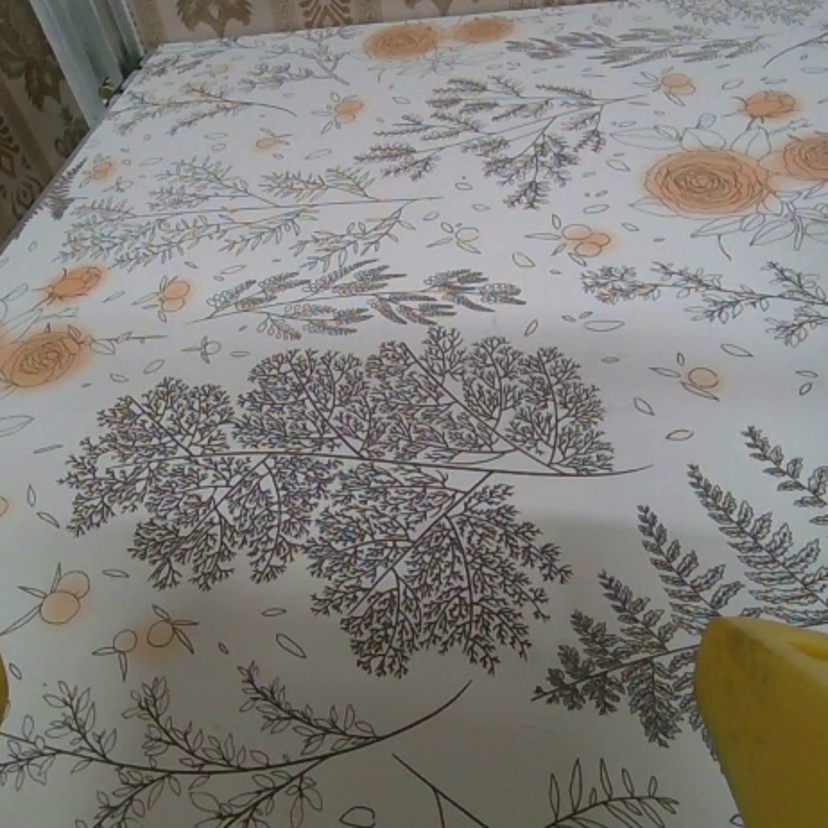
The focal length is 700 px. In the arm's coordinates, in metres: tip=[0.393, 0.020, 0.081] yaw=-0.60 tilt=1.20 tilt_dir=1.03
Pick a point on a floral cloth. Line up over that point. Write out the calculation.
Floral cloth: at (422, 366)
Going straight down, the gripper lands at: (397, 784)
Error right in the picture ≈ 0.016 m
Error up in the picture ≈ 0.113 m
Picture right, in the arm's axes = (cos(yaw), sin(yaw)) = (cos(-0.60), sin(-0.60)) = (0.825, -0.565)
Picture up, in the arm's axes = (-sin(yaw), cos(yaw)) = (0.565, 0.825)
Move = error right * picture right + error up * picture up = 0.016 * (0.825, -0.565) + 0.113 * (0.565, 0.825) = (0.077, 0.084) m
Goal = tip + move = (0.393, 0.020) + (0.077, 0.084) = (0.470, 0.104) m
Distance to move = sqrt(0.077^2 + 0.084^2) = 0.114 m
Already lined up (within 0.02 m)? 0.114 >= 0.02, so no
